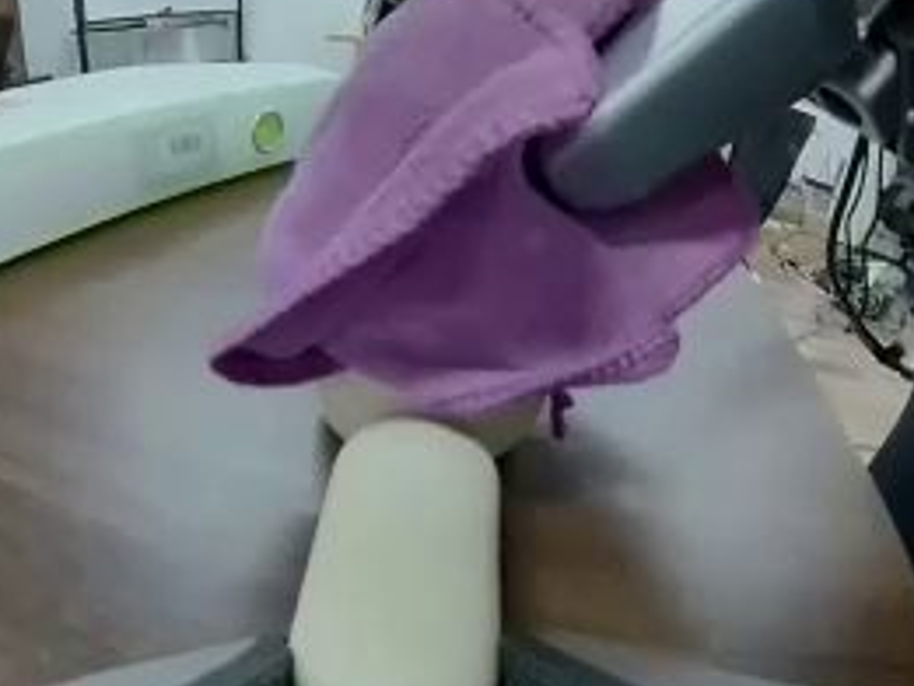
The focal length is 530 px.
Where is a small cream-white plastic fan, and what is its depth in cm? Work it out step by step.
Pixel: (404, 589)
Opposite edges: (299, 591), (499, 591)
Size in the image = 499 - 299 = 200 px
True size ~ 4.0 cm
Distance = focal length * true size / size in the image = 530 * 4.0 / 200 = 10.6 cm
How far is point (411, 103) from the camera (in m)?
0.090
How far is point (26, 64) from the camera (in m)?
2.847
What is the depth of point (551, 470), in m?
0.159
